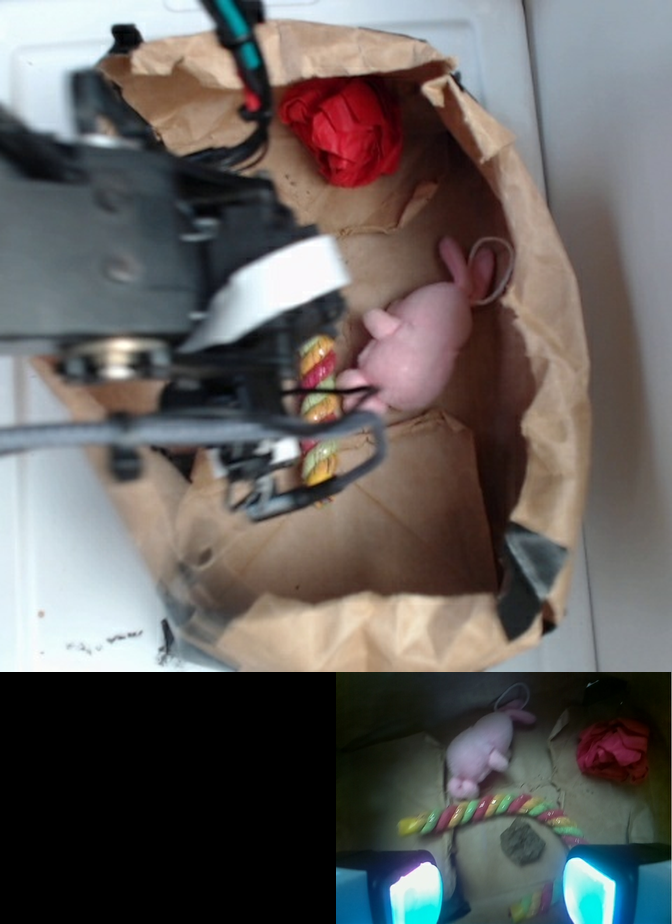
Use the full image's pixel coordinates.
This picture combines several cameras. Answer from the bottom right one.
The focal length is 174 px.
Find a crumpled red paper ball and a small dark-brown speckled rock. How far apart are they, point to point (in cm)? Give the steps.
Crumpled red paper ball: pixel (613, 750), depth ≈ 11.6 cm
Small dark-brown speckled rock: pixel (522, 840), depth ≈ 13.5 cm
Offset in the image plane ≈ 9.1 cm
Depth offset = 13.5 - 11.6 = 1.9 cm
Straight-line distance = √(offset in the image plane² + depth offset²) = √(9.1² + 1.9²) = 9.3 cm
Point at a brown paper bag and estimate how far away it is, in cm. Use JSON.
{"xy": [399, 777], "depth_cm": 15.5}
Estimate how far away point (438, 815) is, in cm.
13.5
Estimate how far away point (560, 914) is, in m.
0.135
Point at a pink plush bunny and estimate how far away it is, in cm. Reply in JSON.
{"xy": [480, 753], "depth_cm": 12.8}
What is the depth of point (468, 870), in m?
0.149
